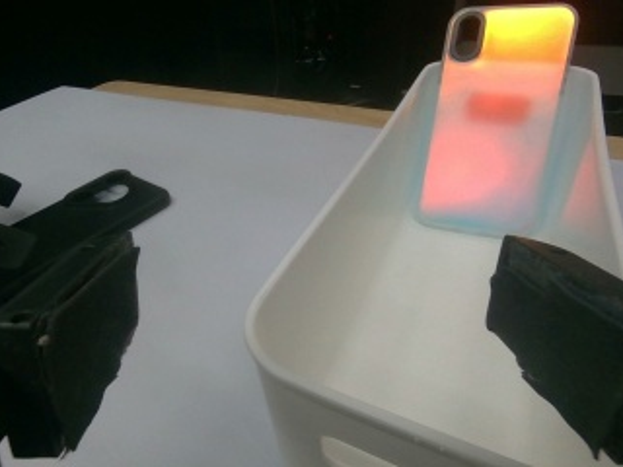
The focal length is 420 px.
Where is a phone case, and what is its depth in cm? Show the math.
Position in the image: (507, 51)
Opposite edges: (437, 105), (554, 125)
Apparent size = √((554 − 437)² + (125 − 105)²) = 119 px
Actual size ≈ 7.1 cm
Distance = focal length × actual size ÷ apparent size = 420 × 7.1 ÷ 119 = 25.1 cm
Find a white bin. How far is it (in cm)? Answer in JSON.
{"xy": [398, 390], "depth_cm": 20.1}
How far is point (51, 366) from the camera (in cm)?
6.2
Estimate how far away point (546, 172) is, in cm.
26.5
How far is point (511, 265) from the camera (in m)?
0.087
